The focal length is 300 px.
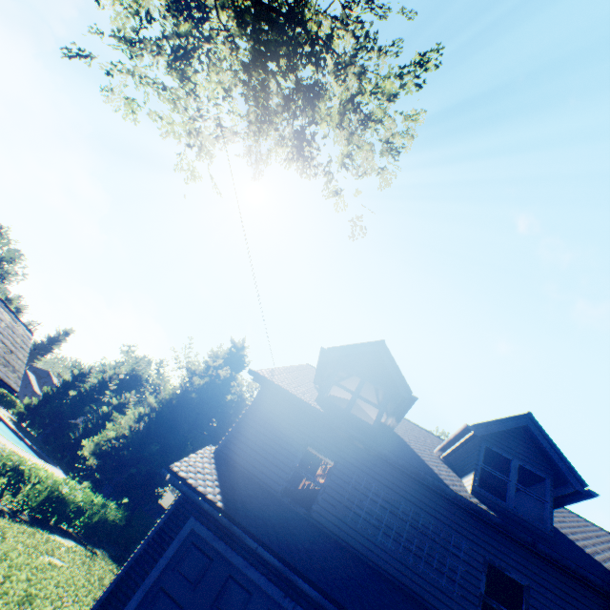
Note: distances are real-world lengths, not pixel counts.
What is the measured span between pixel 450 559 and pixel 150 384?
75660 millimetres

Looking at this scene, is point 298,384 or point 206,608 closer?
point 206,608

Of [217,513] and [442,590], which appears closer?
[217,513]

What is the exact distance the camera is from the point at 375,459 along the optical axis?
8688 mm

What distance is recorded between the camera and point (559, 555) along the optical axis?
23.5 ft

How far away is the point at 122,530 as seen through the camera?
75.8 ft

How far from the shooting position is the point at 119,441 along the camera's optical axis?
3300 cm

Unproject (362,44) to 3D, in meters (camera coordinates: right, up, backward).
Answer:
(1.94, 8.79, -10.28)

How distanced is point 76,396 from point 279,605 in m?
54.9

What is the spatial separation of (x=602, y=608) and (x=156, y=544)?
1027 cm

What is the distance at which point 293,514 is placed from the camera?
749 cm

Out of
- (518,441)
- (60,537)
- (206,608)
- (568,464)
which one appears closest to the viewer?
(206,608)

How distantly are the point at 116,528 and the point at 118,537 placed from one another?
1334mm

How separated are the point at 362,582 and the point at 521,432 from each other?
22.8 ft

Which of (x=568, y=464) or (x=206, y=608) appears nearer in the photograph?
(x=206, y=608)

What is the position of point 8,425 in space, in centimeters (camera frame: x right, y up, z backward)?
(-3614, -1468, -3712)

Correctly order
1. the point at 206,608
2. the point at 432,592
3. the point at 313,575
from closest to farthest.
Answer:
1. the point at 313,575
2. the point at 206,608
3. the point at 432,592

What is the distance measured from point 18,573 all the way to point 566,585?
44.5 ft

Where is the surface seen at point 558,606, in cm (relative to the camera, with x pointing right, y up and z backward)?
(571, -681, -689)

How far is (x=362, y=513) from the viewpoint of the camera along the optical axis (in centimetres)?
775

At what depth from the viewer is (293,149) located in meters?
10.4

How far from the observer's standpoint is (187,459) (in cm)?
752

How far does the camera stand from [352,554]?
714 cm
